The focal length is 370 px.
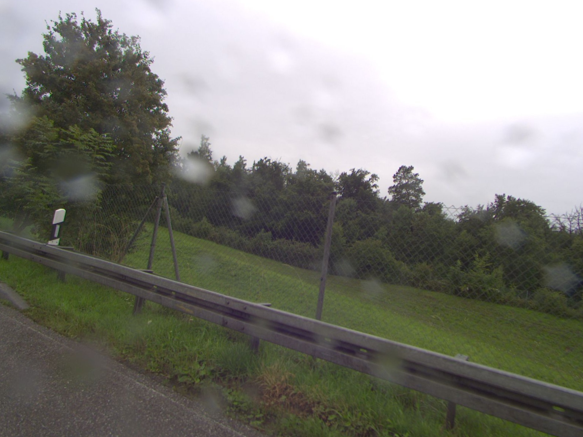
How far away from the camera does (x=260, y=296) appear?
35.0m

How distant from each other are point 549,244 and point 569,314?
852 inches

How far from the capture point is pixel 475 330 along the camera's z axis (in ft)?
105

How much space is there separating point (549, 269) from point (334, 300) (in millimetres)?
34255

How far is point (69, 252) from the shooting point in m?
5.88

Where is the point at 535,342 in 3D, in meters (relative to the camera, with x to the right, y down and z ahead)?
(20.38, 10.02, 29.67)

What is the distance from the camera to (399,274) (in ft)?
136

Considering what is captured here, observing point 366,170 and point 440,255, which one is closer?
point 440,255

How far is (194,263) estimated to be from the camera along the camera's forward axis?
149ft

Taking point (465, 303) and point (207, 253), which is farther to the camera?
point (207, 253)

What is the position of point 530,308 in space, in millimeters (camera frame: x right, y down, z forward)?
(22857, 8273, 34073)

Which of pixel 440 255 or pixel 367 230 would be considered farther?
pixel 367 230

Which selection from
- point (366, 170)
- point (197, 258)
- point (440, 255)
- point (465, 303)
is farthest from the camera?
point (366, 170)

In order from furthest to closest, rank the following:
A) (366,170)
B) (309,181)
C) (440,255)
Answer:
1. (366,170)
2. (309,181)
3. (440,255)

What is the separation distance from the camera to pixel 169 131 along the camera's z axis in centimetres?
1882

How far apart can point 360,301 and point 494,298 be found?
13648 millimetres

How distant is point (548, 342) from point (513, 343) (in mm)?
2937

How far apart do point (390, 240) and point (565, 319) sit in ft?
110

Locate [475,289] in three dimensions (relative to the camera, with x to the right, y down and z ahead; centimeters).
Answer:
(1887, 705, 3671)

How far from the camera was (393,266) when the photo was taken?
137ft

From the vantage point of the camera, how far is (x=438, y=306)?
3595cm

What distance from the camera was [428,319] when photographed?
33252mm

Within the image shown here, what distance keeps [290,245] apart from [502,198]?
179 ft
